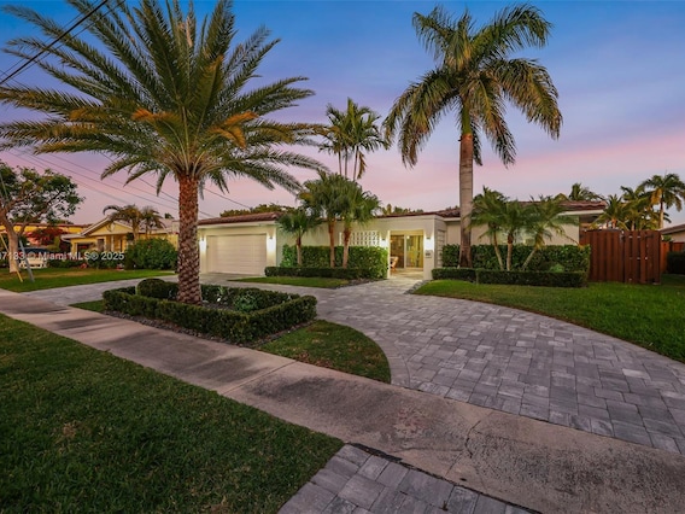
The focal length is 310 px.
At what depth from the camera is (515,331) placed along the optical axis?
5.98 meters

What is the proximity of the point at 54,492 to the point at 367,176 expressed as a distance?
804 inches

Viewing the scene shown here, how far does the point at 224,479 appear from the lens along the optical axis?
2.21m

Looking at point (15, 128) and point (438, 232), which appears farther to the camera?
point (438, 232)

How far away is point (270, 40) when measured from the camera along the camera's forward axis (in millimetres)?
6927

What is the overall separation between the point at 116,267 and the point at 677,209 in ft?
173

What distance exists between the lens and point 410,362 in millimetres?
4548

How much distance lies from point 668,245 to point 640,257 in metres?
12.0

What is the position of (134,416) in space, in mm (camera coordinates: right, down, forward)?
(-1962, 1516, 3039)

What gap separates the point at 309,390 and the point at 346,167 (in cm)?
1879

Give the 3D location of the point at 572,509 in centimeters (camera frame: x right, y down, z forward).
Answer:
(147, 162, 192)

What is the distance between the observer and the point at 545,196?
39.3 ft

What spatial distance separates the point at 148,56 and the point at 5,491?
7.16 metres

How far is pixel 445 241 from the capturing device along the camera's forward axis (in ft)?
52.2

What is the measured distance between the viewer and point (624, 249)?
11.9 metres

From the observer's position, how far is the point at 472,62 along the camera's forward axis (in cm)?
1241

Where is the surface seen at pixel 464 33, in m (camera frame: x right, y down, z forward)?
(4.59, -8.34, 11.40)

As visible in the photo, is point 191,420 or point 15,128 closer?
point 191,420

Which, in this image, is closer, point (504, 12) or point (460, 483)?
point (460, 483)

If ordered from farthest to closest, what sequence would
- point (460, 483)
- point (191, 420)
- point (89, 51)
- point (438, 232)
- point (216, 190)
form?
1. point (438, 232)
2. point (216, 190)
3. point (89, 51)
4. point (191, 420)
5. point (460, 483)

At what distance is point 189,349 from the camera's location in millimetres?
5232

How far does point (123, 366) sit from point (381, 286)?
372 inches

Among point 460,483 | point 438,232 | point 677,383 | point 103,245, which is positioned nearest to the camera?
point 460,483
